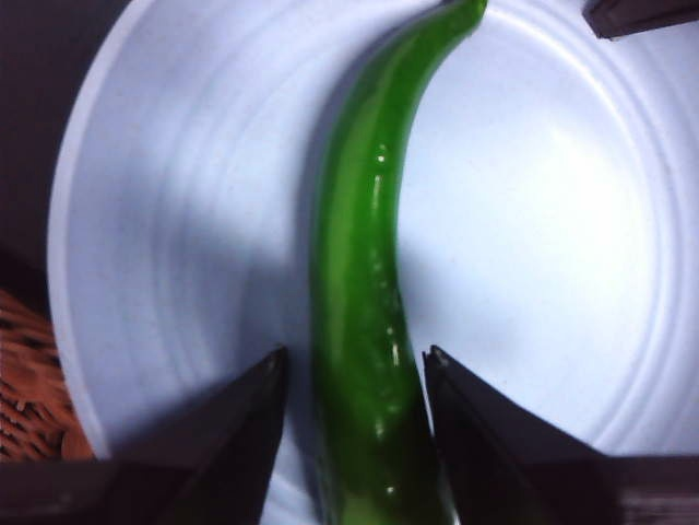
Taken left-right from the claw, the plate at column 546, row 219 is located 6.3 cm to the right.
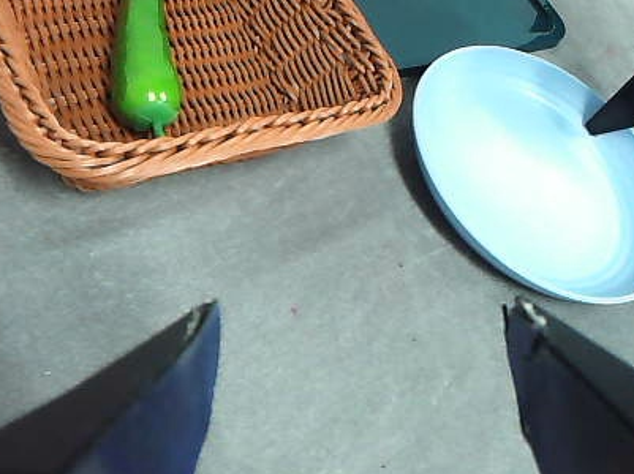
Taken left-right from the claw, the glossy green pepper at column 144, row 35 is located 10.9 cm to the left.
